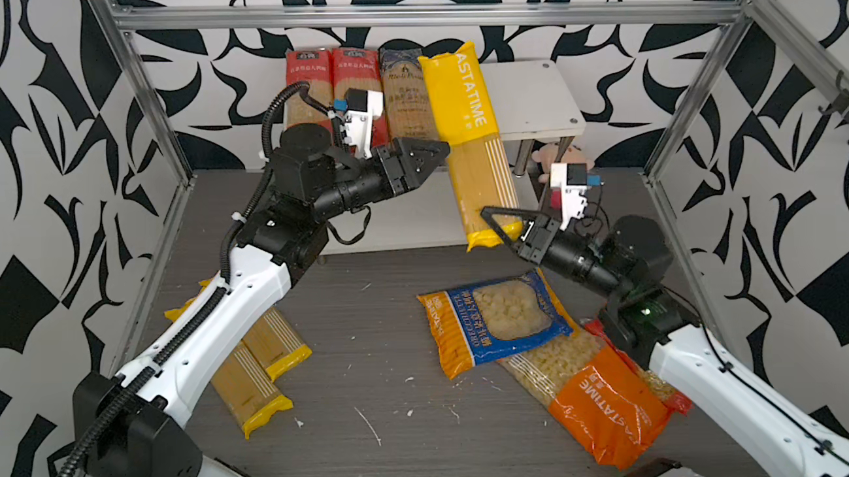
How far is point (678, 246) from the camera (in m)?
1.157
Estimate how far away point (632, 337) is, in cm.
57.1
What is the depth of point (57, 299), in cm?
83.1
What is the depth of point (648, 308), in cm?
58.0
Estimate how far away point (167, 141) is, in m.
1.171
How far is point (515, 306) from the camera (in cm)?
95.4
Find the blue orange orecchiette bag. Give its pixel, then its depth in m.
(471, 325), 0.915 m
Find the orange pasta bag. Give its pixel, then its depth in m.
(601, 398), 0.848 m
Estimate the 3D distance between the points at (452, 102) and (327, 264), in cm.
49.5
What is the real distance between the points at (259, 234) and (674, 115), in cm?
104.2
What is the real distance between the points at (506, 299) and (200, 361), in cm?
64.5
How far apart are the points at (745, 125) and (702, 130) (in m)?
0.132
